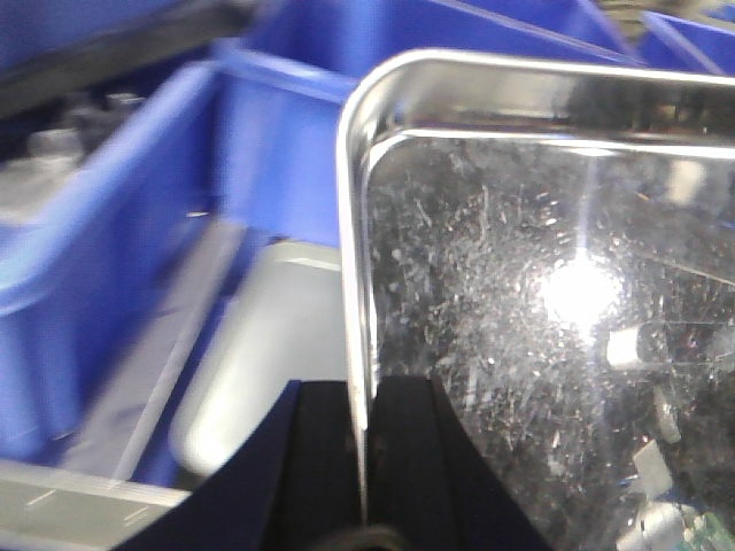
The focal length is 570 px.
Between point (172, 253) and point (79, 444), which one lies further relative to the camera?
point (172, 253)

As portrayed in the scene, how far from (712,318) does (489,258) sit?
0.268 feet

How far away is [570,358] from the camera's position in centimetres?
16.1

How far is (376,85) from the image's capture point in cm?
17.0

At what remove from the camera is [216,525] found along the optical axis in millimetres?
70

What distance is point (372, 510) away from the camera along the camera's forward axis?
3.21 inches

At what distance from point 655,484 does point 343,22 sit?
703 mm

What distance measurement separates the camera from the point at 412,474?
84 mm

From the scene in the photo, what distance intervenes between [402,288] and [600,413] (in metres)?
0.064

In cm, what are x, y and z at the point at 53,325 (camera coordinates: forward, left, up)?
(30.4, 16.0, -4.0)

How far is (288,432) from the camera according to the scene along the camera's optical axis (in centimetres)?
9.5

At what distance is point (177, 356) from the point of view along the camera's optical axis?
423 millimetres

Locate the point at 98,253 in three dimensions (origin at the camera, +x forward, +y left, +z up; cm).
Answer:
(34.2, 15.3, -0.2)

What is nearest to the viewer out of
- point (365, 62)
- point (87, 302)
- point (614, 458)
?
point (614, 458)

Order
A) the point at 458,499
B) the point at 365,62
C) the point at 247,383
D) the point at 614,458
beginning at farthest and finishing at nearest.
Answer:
the point at 365,62
the point at 247,383
the point at 614,458
the point at 458,499

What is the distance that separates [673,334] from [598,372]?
3.2 cm

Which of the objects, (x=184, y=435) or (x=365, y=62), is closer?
(x=184, y=435)

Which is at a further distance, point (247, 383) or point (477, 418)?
point (247, 383)

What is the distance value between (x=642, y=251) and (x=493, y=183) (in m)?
0.052

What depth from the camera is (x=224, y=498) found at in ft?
0.251

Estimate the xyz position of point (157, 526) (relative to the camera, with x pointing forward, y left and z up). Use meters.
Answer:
(0.070, 0.024, -0.034)

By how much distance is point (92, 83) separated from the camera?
0.540 metres
